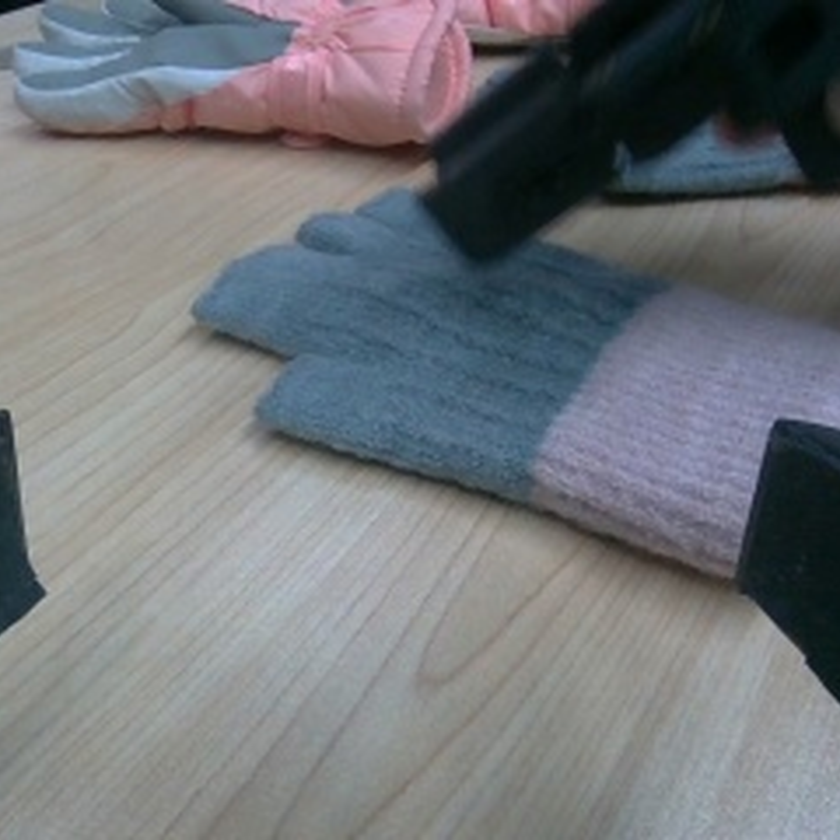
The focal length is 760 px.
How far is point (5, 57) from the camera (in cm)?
42.8
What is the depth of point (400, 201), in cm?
24.7
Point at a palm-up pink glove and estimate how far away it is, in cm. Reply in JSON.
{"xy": [351, 75], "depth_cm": 27.6}
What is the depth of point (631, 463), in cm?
14.9
